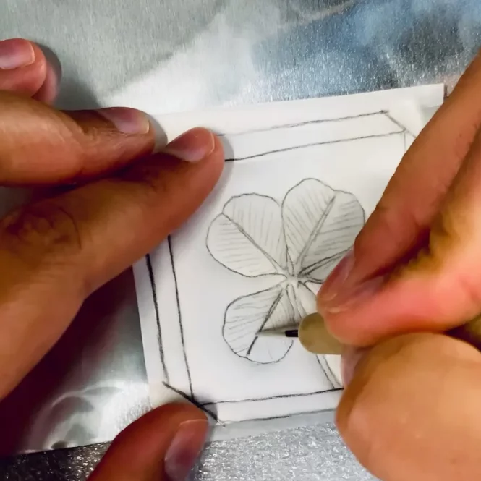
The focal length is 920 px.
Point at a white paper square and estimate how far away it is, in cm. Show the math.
Pixel: (257, 253)
Edge pixels: (190, 398), (346, 97)
Apparent size = √((346 - 190)² + (398 - 97)²) = 339 px
Actual size ≈ 6.8 cm
Distance from the camera = focal length × actual size / apparent size = 920 × 6.8 / 339 = 18.5 cm
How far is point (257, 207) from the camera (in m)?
0.185
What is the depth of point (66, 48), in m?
0.187
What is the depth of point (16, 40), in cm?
18.5
